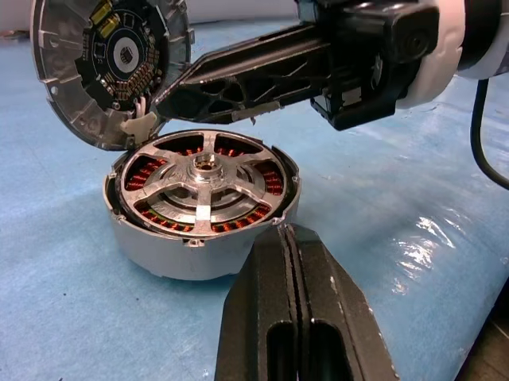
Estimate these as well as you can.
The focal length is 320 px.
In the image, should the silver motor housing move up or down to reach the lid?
up
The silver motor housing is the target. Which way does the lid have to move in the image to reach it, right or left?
right
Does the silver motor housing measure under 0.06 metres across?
no
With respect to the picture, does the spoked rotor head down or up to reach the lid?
up
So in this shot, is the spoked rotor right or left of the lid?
right
